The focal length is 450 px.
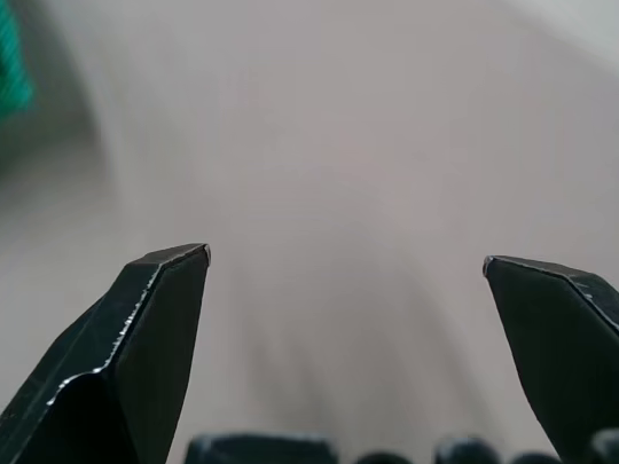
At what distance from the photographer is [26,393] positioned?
0.055 metres

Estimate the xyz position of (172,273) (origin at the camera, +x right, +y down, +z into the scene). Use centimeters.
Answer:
(-2.3, 0.7, 7.6)

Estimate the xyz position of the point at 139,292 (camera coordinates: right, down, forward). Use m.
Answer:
(-0.025, 0.009, 0.068)

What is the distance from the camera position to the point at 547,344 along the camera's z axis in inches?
3.03

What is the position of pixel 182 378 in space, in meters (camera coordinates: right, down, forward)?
(-0.023, 0.026, 0.081)

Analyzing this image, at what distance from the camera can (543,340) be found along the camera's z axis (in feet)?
0.255

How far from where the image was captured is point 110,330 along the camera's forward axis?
0.201 feet

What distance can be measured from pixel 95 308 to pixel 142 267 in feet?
0.035

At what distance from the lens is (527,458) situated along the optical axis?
2.19 inches

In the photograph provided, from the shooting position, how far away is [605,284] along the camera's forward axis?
0.071 m

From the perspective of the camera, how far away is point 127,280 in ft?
0.231

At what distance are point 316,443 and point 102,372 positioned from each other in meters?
0.028

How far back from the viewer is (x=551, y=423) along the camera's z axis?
7.5 cm

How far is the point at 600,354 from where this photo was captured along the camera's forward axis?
0.210ft
